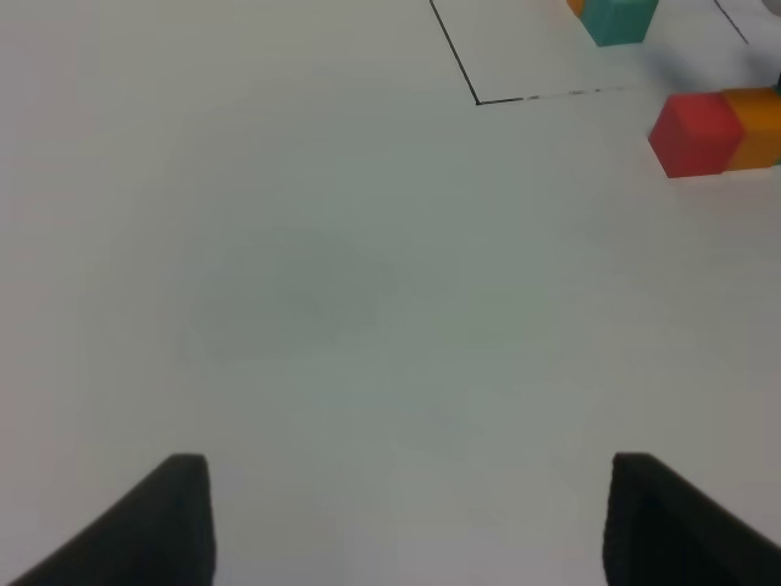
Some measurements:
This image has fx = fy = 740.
The side-to-side move that centers the gripper on the red block is 18.7 cm to the right.
The along-axis distance from the fingertips to the red block works out to 36.9 cm.
